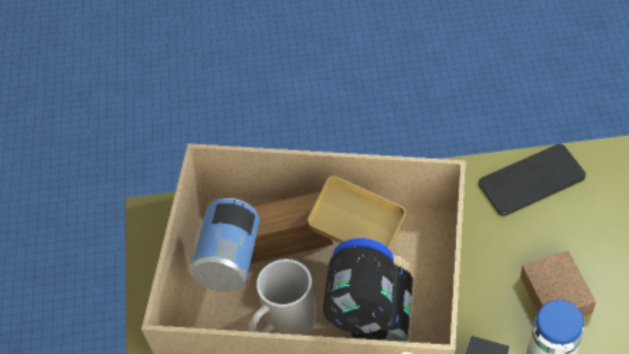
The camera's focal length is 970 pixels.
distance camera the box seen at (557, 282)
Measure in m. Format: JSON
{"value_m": 1.35}

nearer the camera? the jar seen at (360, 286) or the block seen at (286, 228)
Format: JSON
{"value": "jar"}

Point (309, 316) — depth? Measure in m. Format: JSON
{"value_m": 1.34}

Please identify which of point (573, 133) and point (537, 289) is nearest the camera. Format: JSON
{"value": "point (537, 289)"}

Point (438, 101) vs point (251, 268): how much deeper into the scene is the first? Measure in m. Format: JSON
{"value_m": 1.29}

